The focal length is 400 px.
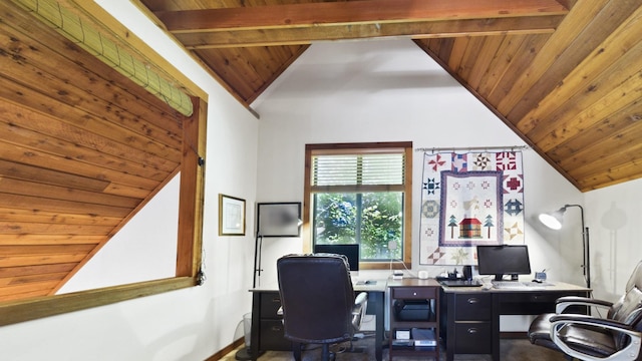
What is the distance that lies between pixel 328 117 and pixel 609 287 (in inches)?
131

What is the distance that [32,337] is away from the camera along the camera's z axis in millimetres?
1806

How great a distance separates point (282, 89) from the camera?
480 centimetres

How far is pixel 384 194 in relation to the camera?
15.0 ft

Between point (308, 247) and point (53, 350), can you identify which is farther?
point (308, 247)

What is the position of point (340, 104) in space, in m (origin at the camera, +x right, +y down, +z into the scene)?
(0.23, -0.89, 4.70)

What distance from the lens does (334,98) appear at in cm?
471

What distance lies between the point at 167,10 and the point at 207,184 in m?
1.38

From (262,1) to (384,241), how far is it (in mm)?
2777

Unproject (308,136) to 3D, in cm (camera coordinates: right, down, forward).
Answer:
(-15, -51, 470)

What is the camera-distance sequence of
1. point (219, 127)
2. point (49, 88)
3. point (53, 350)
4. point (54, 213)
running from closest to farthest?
point (53, 350) < point (49, 88) < point (54, 213) < point (219, 127)

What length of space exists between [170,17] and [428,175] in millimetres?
3001

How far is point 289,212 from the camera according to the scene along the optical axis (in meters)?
4.58

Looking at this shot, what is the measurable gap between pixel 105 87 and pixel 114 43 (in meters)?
0.38

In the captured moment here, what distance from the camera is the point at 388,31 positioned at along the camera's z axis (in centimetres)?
293

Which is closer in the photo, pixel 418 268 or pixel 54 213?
pixel 54 213

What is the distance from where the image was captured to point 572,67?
2.92m

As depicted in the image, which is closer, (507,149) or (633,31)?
(633,31)

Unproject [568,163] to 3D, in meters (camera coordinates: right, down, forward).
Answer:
(2.52, -0.17, 4.07)

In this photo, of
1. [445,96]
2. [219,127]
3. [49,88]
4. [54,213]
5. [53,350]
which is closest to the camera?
[53,350]

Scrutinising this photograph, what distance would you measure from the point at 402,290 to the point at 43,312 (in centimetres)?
266

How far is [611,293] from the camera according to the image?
3.81m

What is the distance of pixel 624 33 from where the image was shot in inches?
92.7
